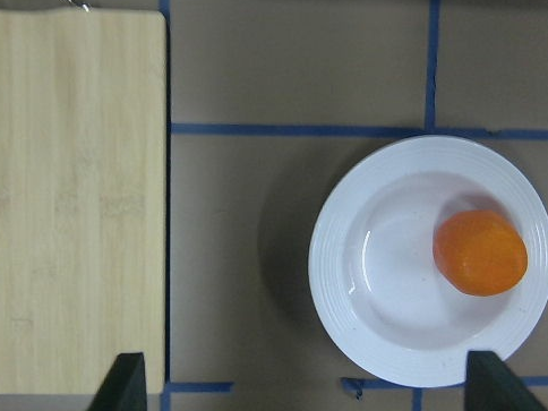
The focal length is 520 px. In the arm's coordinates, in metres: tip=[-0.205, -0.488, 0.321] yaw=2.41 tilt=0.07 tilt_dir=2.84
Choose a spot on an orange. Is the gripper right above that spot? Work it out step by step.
Orange: pixel (479, 251)
Where the gripper would land: (251, 213)
Error right in the image ≈ 0.182 m
Error up in the image ≈ -0.025 m
Image right, in the arm's axes = (cos(yaw), sin(yaw)) = (cos(2.41), sin(2.41)) = (-0.744, 0.668)
Image up, in the arm's axes = (-sin(yaw), cos(yaw)) = (-0.668, -0.744)
Move = error right × image right + error up × image up = 0.182 × (-0.744, 0.668) + (-0.025) × (-0.668, -0.744) = (-0.119, 0.140) m
Goal = tip + move = (-0.205, -0.488) + (-0.119, 0.140) = (-0.324, -0.348) m
Length of the move = √((-0.119)² + 0.140²) = 0.184 m
Lined up (within 0.02 m)? 0.184 ≥ 0.02, so no
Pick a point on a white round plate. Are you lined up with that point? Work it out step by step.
White round plate: pixel (386, 305)
Where the gripper would land: (251, 213)
Error right in the image ≈ 0.125 m
Error up in the image ≈ -0.087 m
Image right, in the arm's axes = (cos(yaw), sin(yaw)) = (cos(2.41), sin(2.41)) = (-0.744, 0.668)
Image up, in the arm's axes = (-sin(yaw), cos(yaw)) = (-0.668, -0.744)
Move = error right × image right + error up × image up = 0.125 × (-0.744, 0.668) + (-0.087) × (-0.668, -0.744) = (-0.035, 0.148) m
Goal = tip + move = (-0.205, -0.488) + (-0.035, 0.148) = (-0.240, -0.340) m
Length of the move = √((-0.035)² + 0.148²) = 0.152 m
Lined up (within 0.02 m)? 0.152 ≥ 0.02, so no
